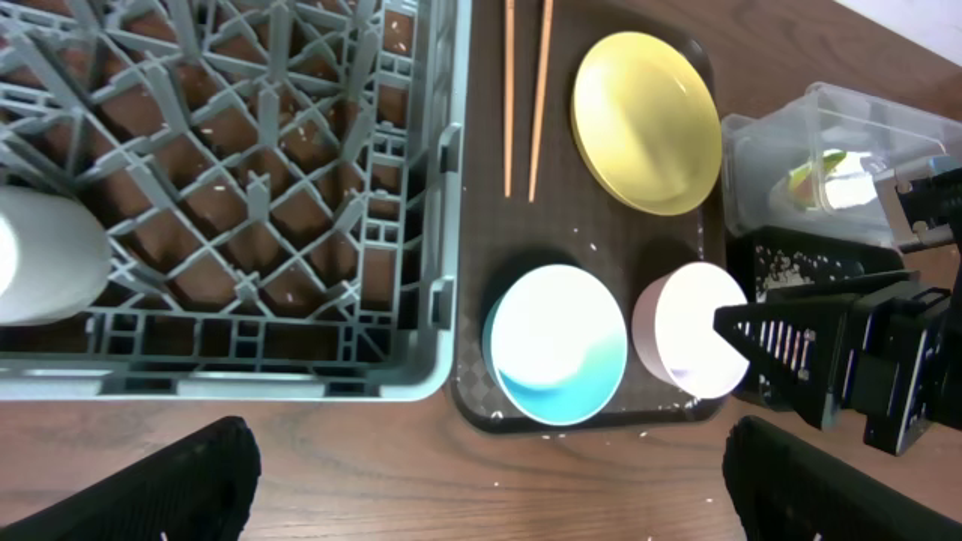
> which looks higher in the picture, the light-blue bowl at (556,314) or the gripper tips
the light-blue bowl at (556,314)
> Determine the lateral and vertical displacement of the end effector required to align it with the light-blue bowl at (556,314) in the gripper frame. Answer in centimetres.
right: 6.0 cm, down: 14.0 cm
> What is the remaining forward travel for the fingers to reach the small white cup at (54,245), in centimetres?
14.1 cm
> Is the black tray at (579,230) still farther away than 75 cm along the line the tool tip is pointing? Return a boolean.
false
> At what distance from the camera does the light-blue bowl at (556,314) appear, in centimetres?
40.7 cm
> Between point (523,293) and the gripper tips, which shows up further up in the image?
point (523,293)
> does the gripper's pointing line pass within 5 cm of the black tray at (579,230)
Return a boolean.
false
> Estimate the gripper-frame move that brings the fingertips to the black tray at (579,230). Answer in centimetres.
right: 8.6 cm, down: 9.0 cm, forward: 34.4 cm
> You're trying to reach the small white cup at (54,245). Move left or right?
left
